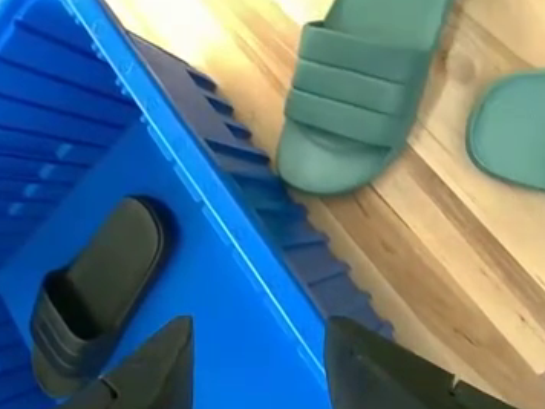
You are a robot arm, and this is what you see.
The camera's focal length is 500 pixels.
Q: Seen from the wrist camera, is moving the blue bin located at (72, 121) toward the sage green slide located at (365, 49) a move to the right or to the left?
A. left
B. right
A: B. right
Q: With respect to the picture, does the blue bin located at (72, 121) head down or up to reach the sage green slide?
A. down
B. up
A: B. up
